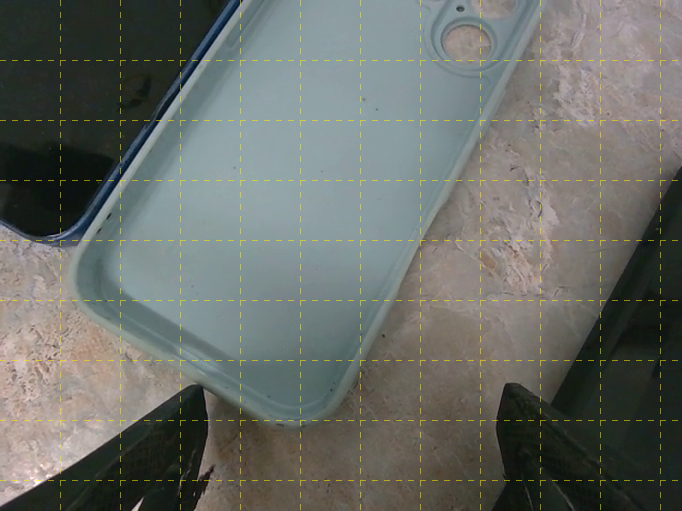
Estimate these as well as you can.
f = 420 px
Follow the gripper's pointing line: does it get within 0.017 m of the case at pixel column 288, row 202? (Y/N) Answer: N
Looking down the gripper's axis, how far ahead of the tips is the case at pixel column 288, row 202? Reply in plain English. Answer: Still 0.037 m.
